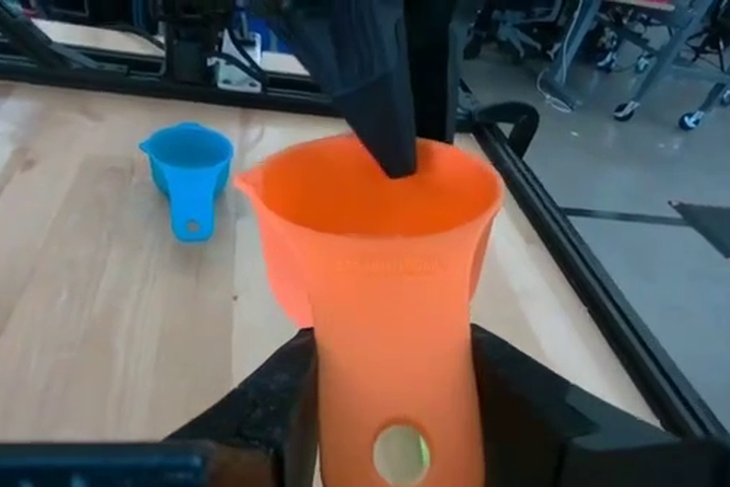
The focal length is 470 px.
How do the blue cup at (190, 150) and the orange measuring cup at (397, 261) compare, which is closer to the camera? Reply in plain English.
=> Of the two, the blue cup at (190, 150) and the orange measuring cup at (397, 261), the one nearest the camera is the orange measuring cup.
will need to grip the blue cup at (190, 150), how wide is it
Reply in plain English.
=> A gripper closing on the blue cup at (190, 150) needs an opening of about 5.8 cm.
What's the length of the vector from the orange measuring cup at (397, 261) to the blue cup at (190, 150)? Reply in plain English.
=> The direct distance between the orange measuring cup at (397, 261) and the blue cup at (190, 150) works out to 36.3 cm.
